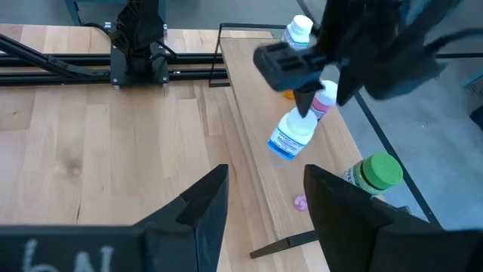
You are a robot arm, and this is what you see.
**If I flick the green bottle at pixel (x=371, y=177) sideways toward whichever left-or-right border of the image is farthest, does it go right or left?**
Left.

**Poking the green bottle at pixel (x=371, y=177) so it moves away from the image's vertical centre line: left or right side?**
Left.

